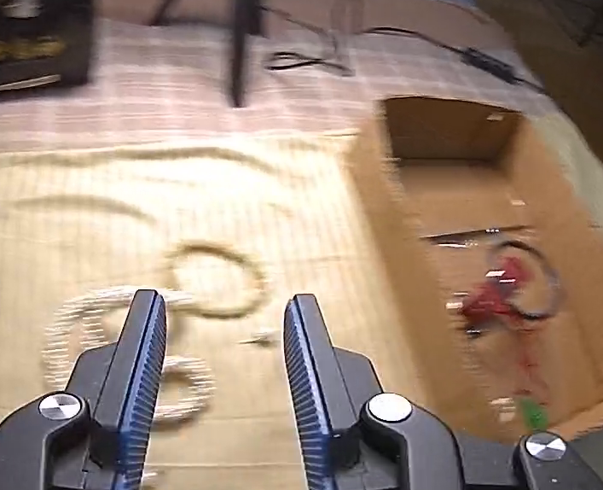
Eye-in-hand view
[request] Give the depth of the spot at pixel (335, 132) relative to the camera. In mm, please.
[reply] 429 mm
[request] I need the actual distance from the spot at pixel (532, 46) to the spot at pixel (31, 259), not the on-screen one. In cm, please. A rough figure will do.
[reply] 164 cm
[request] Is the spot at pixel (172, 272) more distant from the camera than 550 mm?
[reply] no
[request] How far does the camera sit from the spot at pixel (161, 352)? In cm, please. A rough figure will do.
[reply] 11 cm
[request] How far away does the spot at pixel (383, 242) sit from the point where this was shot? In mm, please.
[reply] 355 mm
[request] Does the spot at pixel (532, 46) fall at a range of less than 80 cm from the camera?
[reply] no
